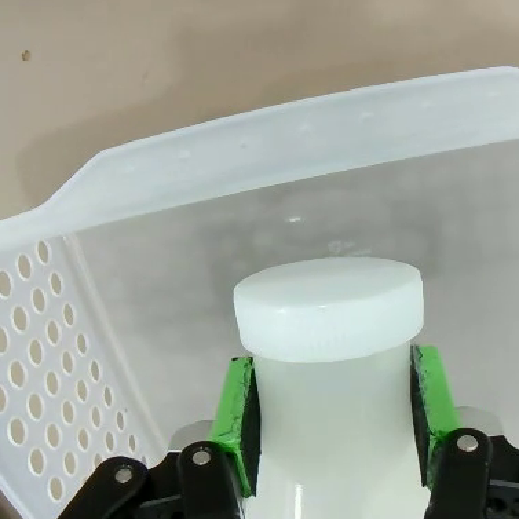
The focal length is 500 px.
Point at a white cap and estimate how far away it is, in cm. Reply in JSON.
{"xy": [344, 307], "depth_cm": 12.0}
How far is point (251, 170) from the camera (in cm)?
7.9
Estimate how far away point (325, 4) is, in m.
0.14
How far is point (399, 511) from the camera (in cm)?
13.5
